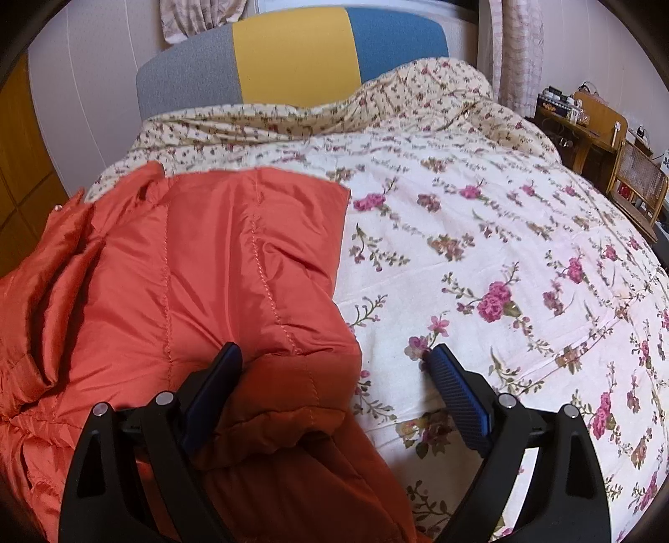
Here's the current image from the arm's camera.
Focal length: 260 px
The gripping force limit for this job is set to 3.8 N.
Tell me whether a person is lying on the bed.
No, nobody can be seen on the bed.
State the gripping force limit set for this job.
The gripping force limit is 3.8 N.
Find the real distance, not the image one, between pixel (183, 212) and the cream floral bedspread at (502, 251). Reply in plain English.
About 8.3 inches apart.
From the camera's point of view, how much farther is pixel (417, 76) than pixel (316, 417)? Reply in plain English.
by 21.0 inches
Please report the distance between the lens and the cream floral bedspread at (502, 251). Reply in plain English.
5.9 inches from the camera.
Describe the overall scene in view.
The view shows a bedroom, with a puffy orange garment lying on a bed covered in white fabric with a pink floral print. Behind the bed is a headboard in grey, yellow and blue, and a wooden desk with small items and a chair stand at the right. Two black gripper fingers with dark blue pads reach in from the bottom.
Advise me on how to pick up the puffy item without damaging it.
Pinch a thick fold of the fabric gently and lift slowly, so the soft outer shell doesn't snag or tear.
